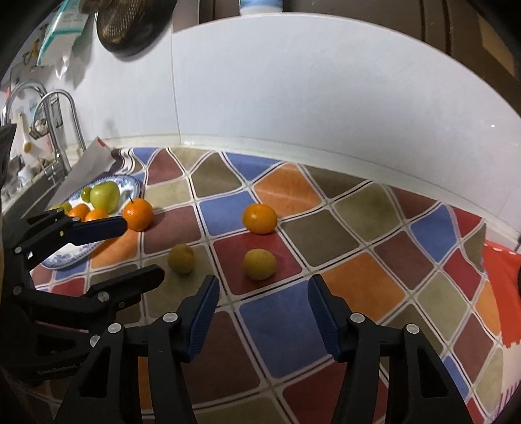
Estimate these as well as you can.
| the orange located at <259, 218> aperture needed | 1.4 inches |
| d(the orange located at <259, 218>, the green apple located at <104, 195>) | 8.6 inches |
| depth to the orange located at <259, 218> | 8.0 inches |
